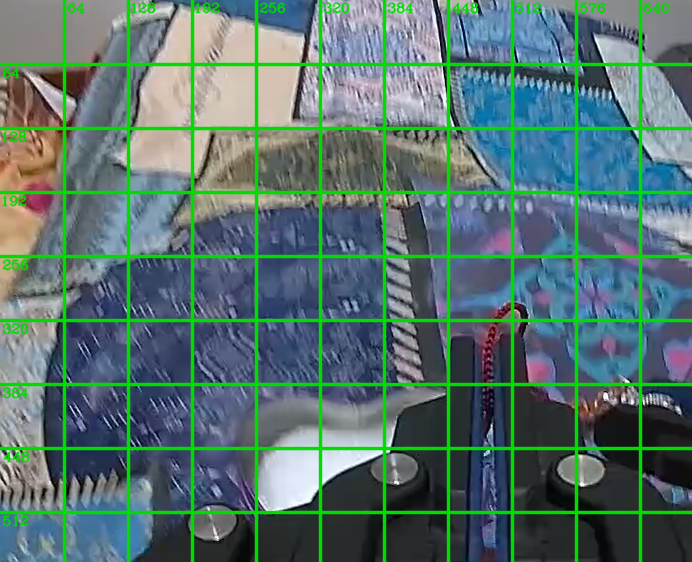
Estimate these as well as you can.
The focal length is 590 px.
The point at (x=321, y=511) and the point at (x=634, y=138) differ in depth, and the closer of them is the point at (x=321, y=511).
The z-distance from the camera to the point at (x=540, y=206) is 39.4 cm.
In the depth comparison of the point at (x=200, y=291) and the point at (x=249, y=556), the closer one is the point at (x=249, y=556).
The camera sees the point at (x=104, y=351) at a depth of 29.8 cm.
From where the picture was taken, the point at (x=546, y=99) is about 65.2 cm away.
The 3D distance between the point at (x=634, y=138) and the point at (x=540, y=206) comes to 33.0 cm.
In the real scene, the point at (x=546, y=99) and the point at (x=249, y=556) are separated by 68.1 cm, point to point.
